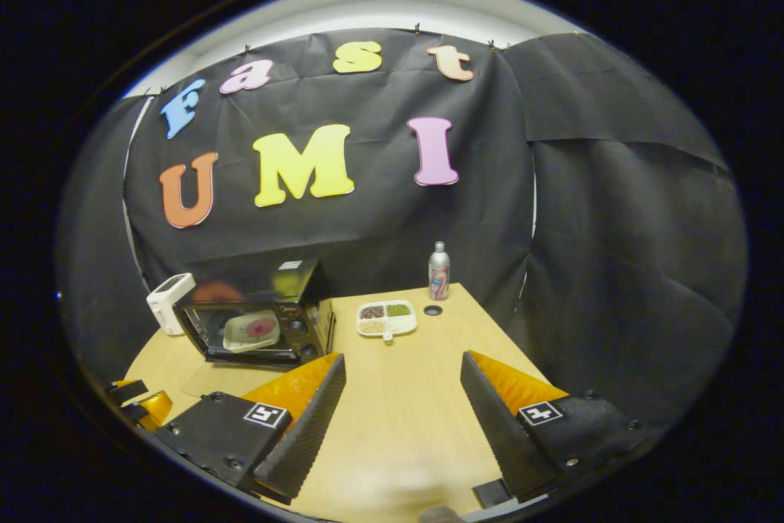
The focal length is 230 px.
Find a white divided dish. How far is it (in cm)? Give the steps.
Pixel: (385, 325)
Opposite edges: (356, 323), (415, 317)
Apparent size = √((415 - 356)² + (323 - 317)²) = 59 px
Physical size ≈ 15.6 cm
Depth = focal length · physical size / apparent size = 230 · 15.6 / 59 = 60.8 cm
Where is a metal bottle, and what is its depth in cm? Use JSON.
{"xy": [437, 258], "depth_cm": 63.8}
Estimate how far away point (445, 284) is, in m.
0.668
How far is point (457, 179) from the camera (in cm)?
71.7
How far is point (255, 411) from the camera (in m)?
0.062
